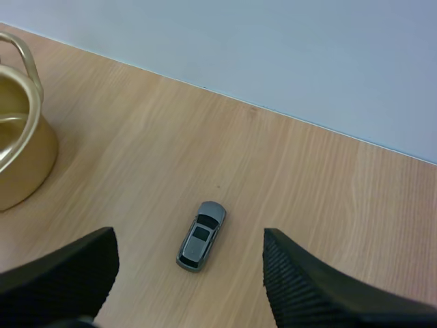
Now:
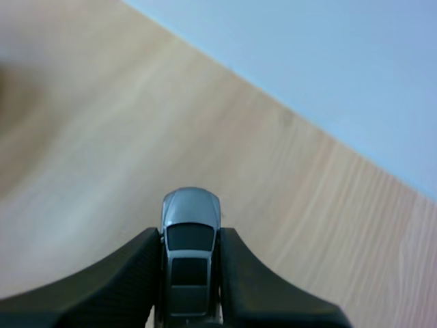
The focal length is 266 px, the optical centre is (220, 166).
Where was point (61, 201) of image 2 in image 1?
[112, 200]
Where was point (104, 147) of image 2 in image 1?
[131, 161]
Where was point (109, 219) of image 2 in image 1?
[144, 203]
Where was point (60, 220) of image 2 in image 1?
[114, 211]
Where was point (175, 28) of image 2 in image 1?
[161, 71]
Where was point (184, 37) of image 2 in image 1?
[168, 75]
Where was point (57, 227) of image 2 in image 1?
[113, 215]
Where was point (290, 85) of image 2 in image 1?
[246, 88]
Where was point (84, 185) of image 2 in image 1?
[124, 187]
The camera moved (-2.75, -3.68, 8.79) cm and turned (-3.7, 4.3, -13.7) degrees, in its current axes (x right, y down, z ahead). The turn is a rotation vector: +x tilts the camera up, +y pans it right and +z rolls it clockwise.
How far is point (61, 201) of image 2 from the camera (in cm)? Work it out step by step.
In image 1: (112, 200)
Lens distortion: small
Corrected for the turn = (112, 200) rotated by (3.7, -4.3, 13.7) degrees = (85, 154)
Shift in y = 154 - 201 = -47 px
Pixels from centre = 154 - 166 = -12 px
Depth = (focal length × move down - pixels from centre × move ahead) / shift = (266 × (-3.68) - (-12) × 8.79) / (-47) = (-978.88 - (-105.48)) / (-47) = -873.4 / (-47) = 18.6 cm
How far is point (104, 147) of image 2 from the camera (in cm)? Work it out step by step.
In image 1: (131, 161)
Lens distortion: small
Corrected for the turn = (131, 161) rotated by (3.7, -4.3, 13.7) degrees = (114, 119)
Shift in y = 119 - 147 = -28 px
Pixels from centre = 119 - 166 = -47 px
Depth = (focal length × move down - pixels from centre × move ahead) / shift = (266 × (-3.68) - (-47) × 8.79) / (-28) = (-978.88 - (-413.13)) / (-28) = -565.75 / (-28) = 20.2 cm
